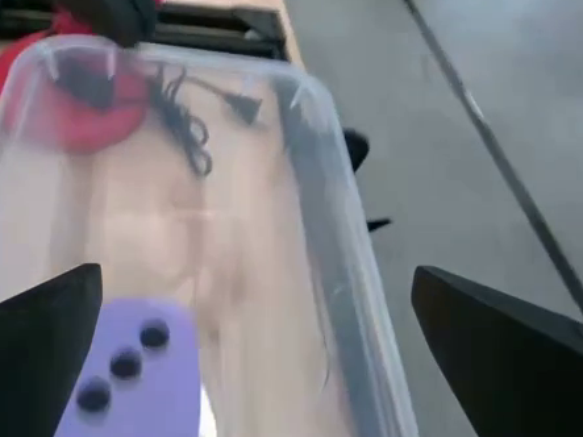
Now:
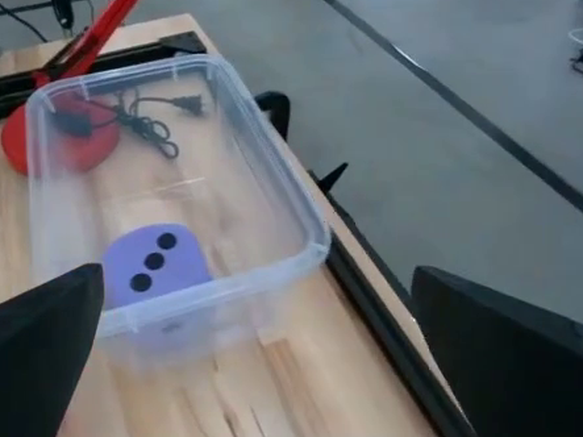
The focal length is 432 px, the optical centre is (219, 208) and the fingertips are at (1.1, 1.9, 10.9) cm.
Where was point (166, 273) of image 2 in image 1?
[137, 392]
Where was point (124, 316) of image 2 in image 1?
out of view
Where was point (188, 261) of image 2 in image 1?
[175, 368]
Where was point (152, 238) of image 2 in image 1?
[133, 319]
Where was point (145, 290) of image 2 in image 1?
[98, 410]
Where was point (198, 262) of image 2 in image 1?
[187, 371]
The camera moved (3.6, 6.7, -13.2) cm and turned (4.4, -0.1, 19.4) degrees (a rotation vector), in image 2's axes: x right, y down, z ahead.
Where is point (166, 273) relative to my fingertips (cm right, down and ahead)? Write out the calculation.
Match in image 1: (137, 392)
Lens distortion: small
Without the rotation = (137, 392) rotated by (-4.4, 0.1, -19.4) degrees = (209, 450)
Disparity in y = 450 - 273 = 177 px
Pixels from centre = 450 - 208 = 242 px
Depth = (focal length × move down - pixels from centre × move ahead) / disparity = (432 × 6.7 - 242 × (-13.2)) / 177 = (2894.4 - (-3194.4)) / 177 = 6088.8 / 177 = 34.4 cm
Right of the camera = (x - centre x) × depth / focal length = (166 - 219) × 34.4 / 432 = -4.2 cm
Down from the camera = (y - centre y) × depth / focal length = (273 - 208) × 34.4 / 432 = 5.2 cm
From the fingertips = (right, down, depth) - fingertips = (-4.2, 5.2, 34.4) - (1.1, 1.9, 10.9) = (-5.3, 3.3, 23.5) cm
Would the fingertips close on that exact spot? no
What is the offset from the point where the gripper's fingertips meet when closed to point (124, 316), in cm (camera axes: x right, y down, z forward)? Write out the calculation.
Match in image 1: out of view, so can't triangulate
Depth by eye ≈ 25.0 cm
Right of the camera = (x - centre x) × depth / focal length = (124 - 219) × 25.0 / 432 = -5.5 cm
Down from the camera = (y - centre y) × depth / focal length = (316 - 208) × 25.0 / 432 = 6.2 cm
From the fingertips = (right, down, depth) - fingertips = (-5.5, 6.2, 25.0) - (1.1, 1.9, 10.9) = (-6.6, 4.3, 14.1) cm
Would the fingertips close on that exact spot? no
